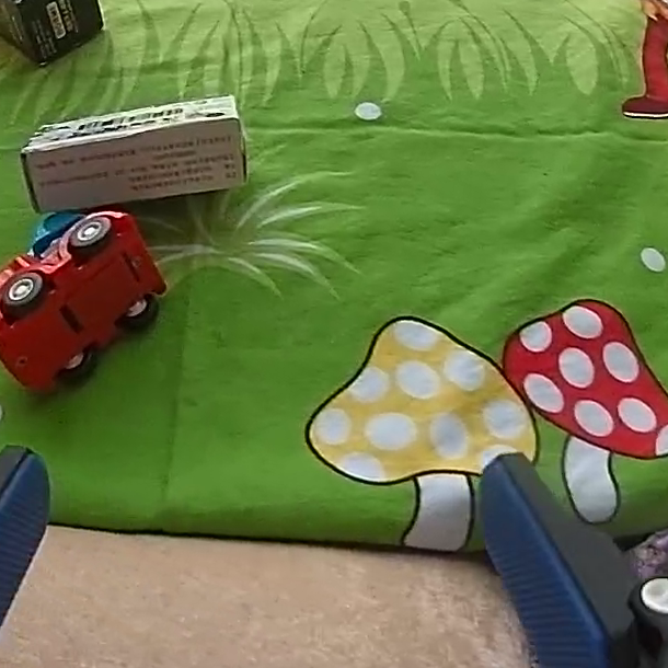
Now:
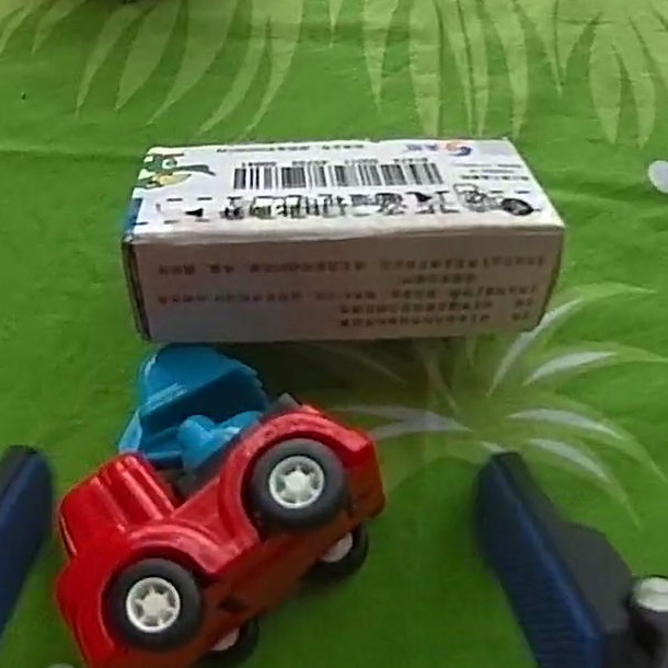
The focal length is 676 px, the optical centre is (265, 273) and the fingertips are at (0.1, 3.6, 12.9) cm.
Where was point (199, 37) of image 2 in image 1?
[81, 80]
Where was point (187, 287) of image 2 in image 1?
[53, 175]
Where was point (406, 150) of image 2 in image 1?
[171, 106]
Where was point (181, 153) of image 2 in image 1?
[56, 125]
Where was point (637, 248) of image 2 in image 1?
[341, 151]
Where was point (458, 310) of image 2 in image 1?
[192, 173]
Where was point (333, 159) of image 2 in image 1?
[131, 115]
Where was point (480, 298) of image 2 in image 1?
[202, 164]
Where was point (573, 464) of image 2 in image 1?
[289, 265]
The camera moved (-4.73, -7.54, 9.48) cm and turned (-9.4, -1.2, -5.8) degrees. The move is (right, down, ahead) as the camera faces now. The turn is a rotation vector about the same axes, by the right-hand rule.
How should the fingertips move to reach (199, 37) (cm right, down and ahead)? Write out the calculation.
In image 1: (81, 80)
Lens distortion: too large to triangulate
Depth ≈ 17.3 cm
Right of the camera ≈ -1.8 cm
Down from the camera ≈ -6.3 cm
Offset = (right, down, depth) − fingertips = (-1.8, -6.3, 17.3) − (0.1, 3.6, 12.9) = (-1.9, -9.9, 4.4) cm
Is that point where the fingertips would close? no
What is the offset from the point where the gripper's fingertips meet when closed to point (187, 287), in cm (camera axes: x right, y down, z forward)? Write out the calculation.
In image 1: (53, 175)
Lens distortion: small
Corrected for the turn = (53, 175) rotated by (9.4, 1.2, 5.8) degrees = (77, 38)
Parallax in y = 38 − 287 = -249 px
Pixels from centre = 38 − 273 = -235 px
Depth = (focal length × move down − pixels from centre × move ahead) / parallax = (676 × (-7.54) − (-235) × 9.48) / (-249) = (-5097.04 − (-2227.8)) / (-249) = -2869.24 / (-249) = 11.5 cm
Right of the camera = (x − centre x) × depth / focal length = (187 − 265) × 11.5 / 676 = -1.3 cm
Down from the camera = (y − centre y) × depth / focal length = (287 − 273) × 11.5 / 676 = 0.2 cm
Offset = (right, down, depth) − fingertips = (-1.3, 0.2, 11.5) − (0.1, 3.6, 12.9) = (-1.4, -3.4, -1.4) cm
Is that point where the fingertips would close? no
